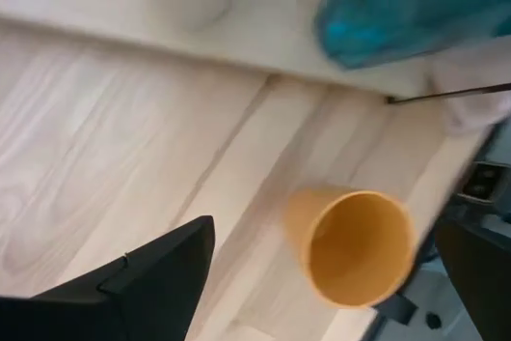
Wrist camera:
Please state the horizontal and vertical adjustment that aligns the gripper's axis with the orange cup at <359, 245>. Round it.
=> 4 cm right; 9 cm down
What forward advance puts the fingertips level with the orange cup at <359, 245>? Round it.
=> 13 cm
